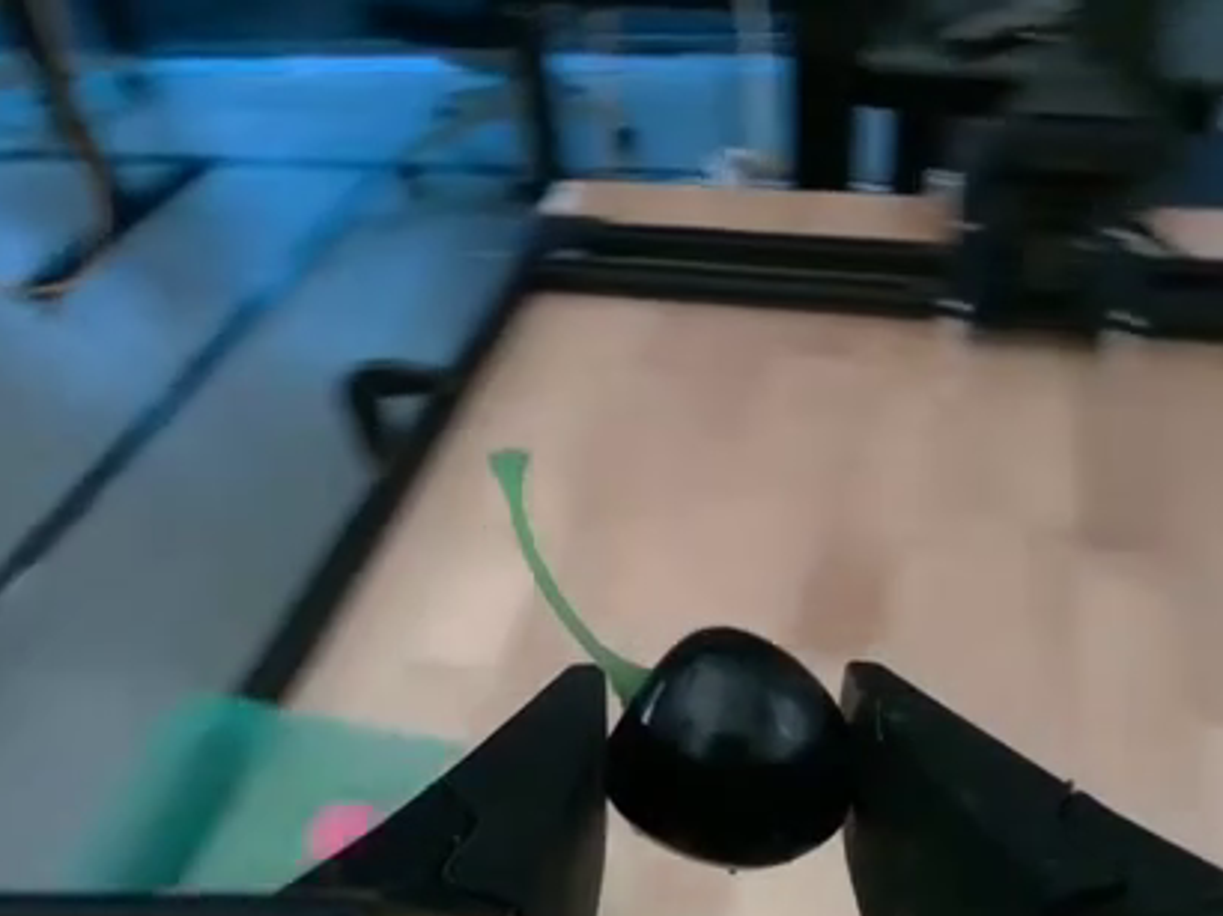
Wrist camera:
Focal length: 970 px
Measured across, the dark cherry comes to 2.5 cm.
